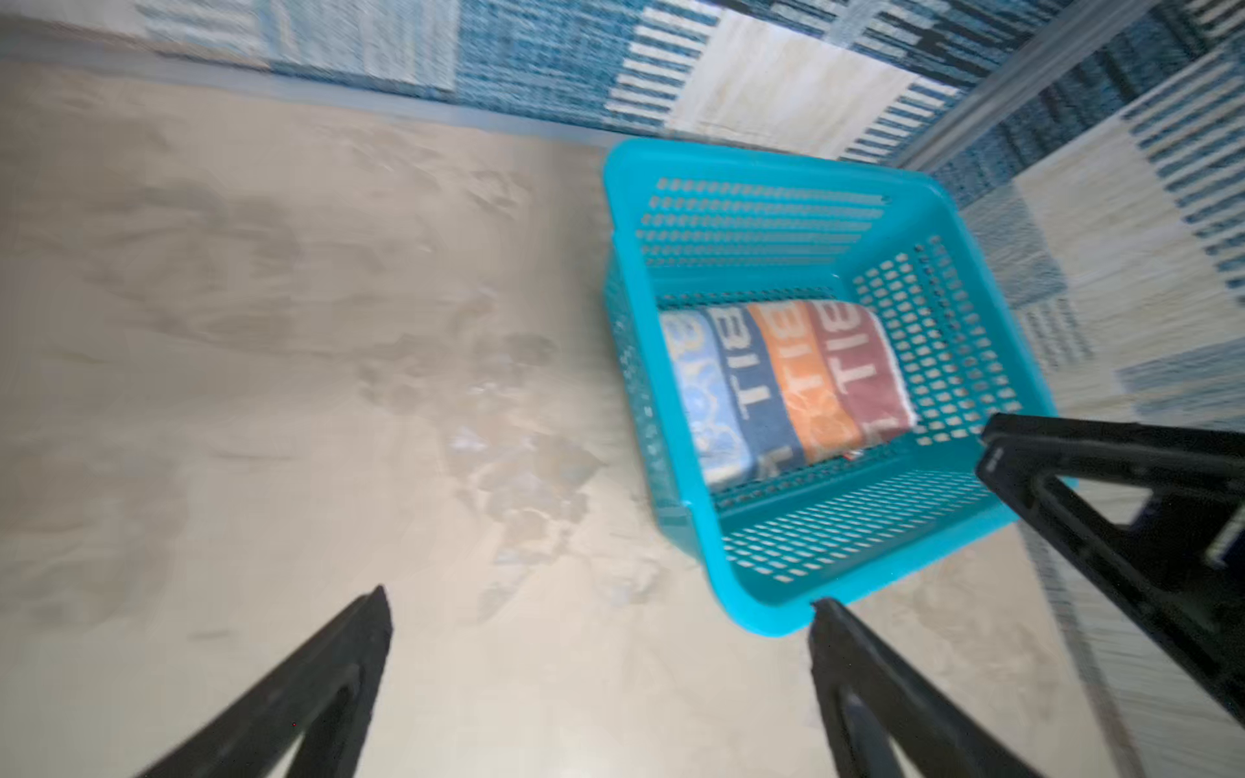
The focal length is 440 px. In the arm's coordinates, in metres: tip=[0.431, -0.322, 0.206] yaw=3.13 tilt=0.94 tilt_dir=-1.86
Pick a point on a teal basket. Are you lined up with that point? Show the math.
Teal basket: at (674, 472)
Spot straight below the gripper: (481, 602)
Gap right in the picture ≈ 0.069 m
Gap up in the picture ≈ 0.053 m
Picture right, in the arm's axes = (cos(yaw), sin(yaw)) = (cos(3.13), sin(3.13)) = (-1.000, 0.012)
Picture up, in the arm's axes = (-sin(yaw), cos(yaw)) = (-0.012, -1.000)
Move = gap right * picture right + gap up * picture up = 0.069 * (-1.000, 0.012) + 0.053 * (-0.012, -1.000) = (-0.070, -0.052) m
Target = tip + move = (0.431, -0.322) + (-0.070, -0.052) = (0.361, -0.374) m
Distance to move = sqrt((-0.070)^2 + (-0.052)^2) = 0.087 m
Lined up (within 0.02 m)? 0.087 >= 0.02, so no
